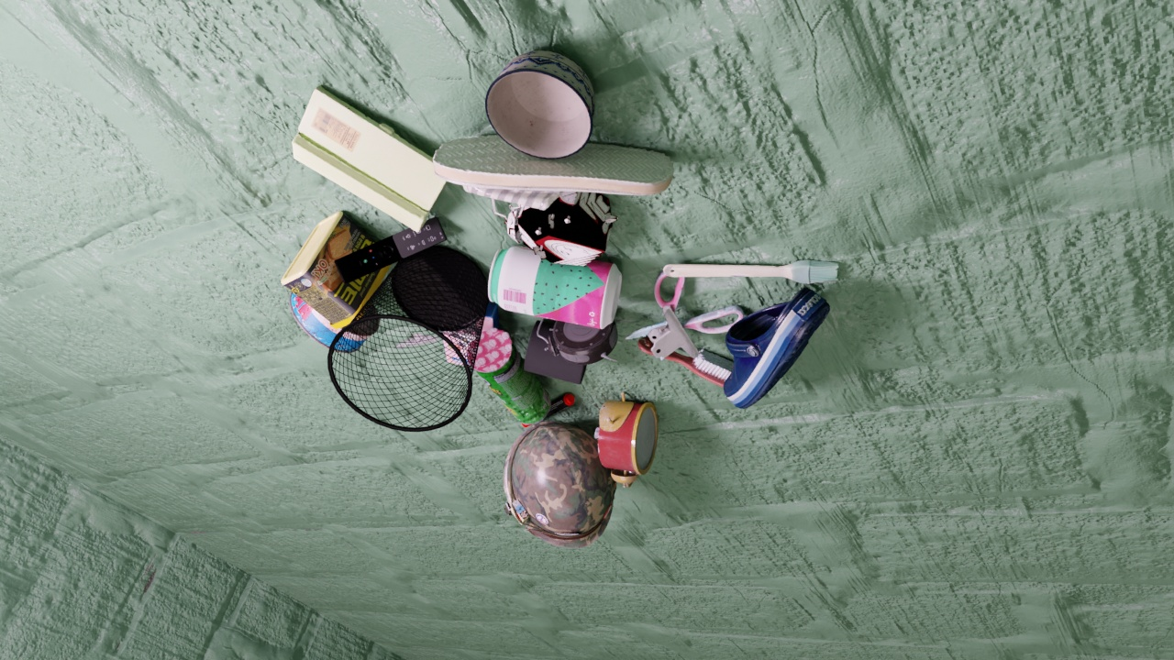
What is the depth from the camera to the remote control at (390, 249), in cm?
112.8
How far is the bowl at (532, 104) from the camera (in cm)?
88.8
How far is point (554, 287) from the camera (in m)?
1.08
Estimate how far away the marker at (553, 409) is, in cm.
146.9
